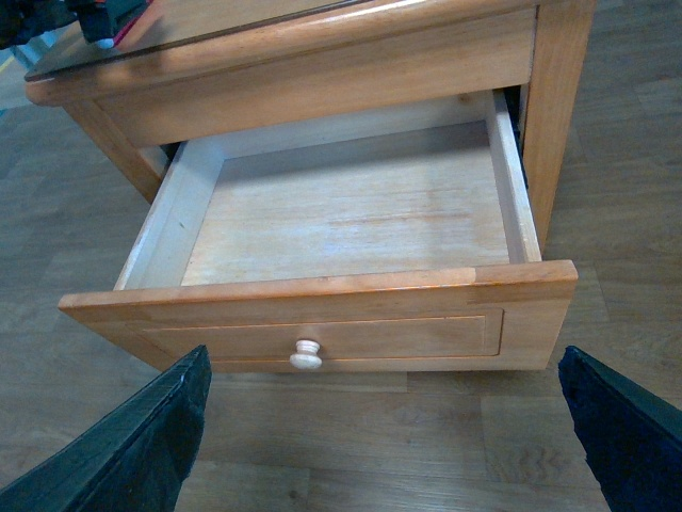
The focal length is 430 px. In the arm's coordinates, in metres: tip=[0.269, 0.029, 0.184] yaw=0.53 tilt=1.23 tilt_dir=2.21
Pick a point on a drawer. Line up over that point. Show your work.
Drawer: pixel (321, 289)
Going straight down, the gripper lands: below the picture
Gap right in the picture: about -0.057 m
Gap up in the picture: about 0.114 m
Picture right, in the arm's axes = (cos(yaw), sin(yaw)) = (cos(0.53), sin(0.53)) = (0.863, 0.506)
Picture up, in the arm's axes = (-sin(yaw), cos(yaw)) = (-0.506, 0.863)
Move = gap right * picture right + gap up * picture up = -0.057 * (0.863, 0.506) + 0.114 * (-0.506, 0.863) = (-0.107, 0.070) m
New position = tip + move = (0.269, 0.029) + (-0.107, 0.070) = (0.162, 0.099) m
Length of the move = sqrt((-0.107)^2 + 0.070^2) = 0.128 m
Lined up already (within 0.02 m)? 0.128 >= 0.02, so no
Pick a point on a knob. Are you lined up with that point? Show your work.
Knob: pixel (307, 355)
Going straight down, the gripper lands: below the picture
Gap right in the picture: about -0.089 m
Gap up in the picture: about 0.104 m
Picture right, in the arm's axes = (cos(yaw), sin(yaw)) = (cos(0.53), sin(0.53)) = (0.863, 0.506)
Picture up, in the arm's axes = (-sin(yaw), cos(yaw)) = (-0.506, 0.863)
Move = gap right * picture right + gap up * picture up = -0.089 * (0.863, 0.506) + 0.104 * (-0.506, 0.863) = (-0.129, 0.045) m
New position = tip + move = (0.269, 0.029) + (-0.129, 0.045) = (0.140, 0.074) m
Length of the move = sqrt((-0.129)^2 + 0.045^2) = 0.137 m
Lined up (within 0.02 m)? 0.137 >= 0.02, so no
